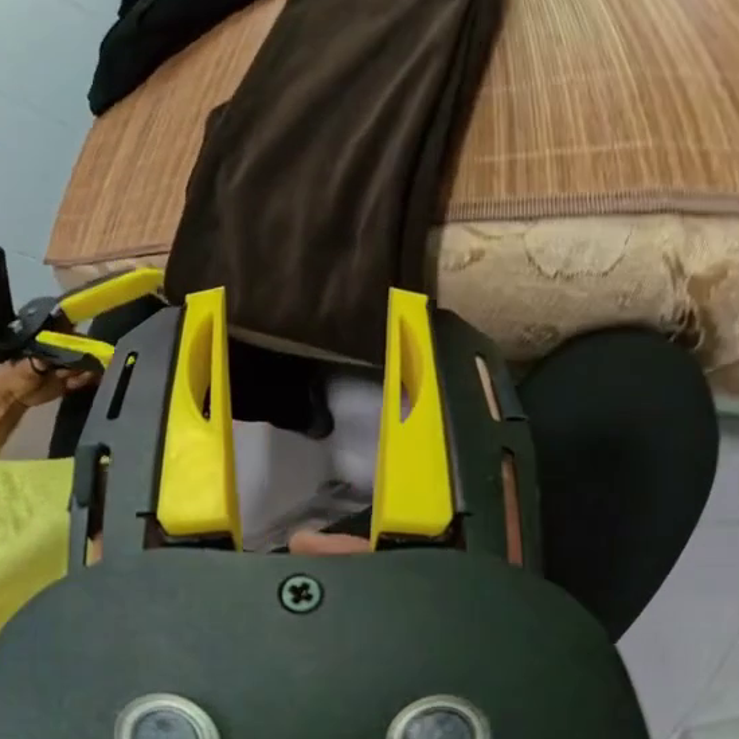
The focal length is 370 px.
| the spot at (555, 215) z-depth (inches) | 8 |
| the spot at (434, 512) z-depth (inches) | 3 |
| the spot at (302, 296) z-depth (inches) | 11 |
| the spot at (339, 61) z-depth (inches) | 11 |
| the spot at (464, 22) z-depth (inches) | 8 |
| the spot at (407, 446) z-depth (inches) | 3 |
